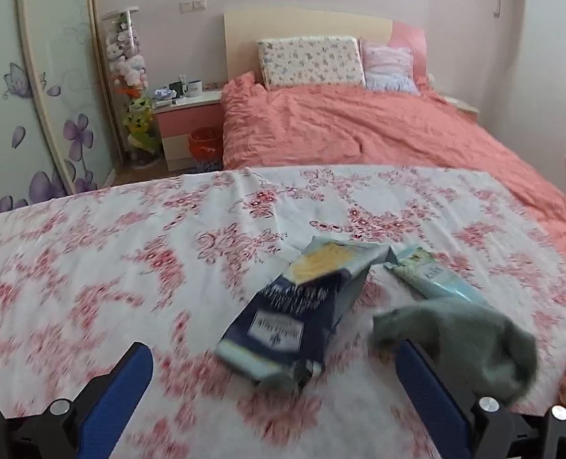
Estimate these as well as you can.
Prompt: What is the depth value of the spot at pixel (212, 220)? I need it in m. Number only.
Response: 0.236

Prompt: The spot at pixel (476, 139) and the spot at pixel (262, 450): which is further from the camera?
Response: spot at pixel (476, 139)

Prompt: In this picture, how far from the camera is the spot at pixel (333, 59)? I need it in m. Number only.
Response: 1.666

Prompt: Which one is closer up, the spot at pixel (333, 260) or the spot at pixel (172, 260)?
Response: spot at pixel (333, 260)

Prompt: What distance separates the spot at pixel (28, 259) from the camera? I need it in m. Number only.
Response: 0.201

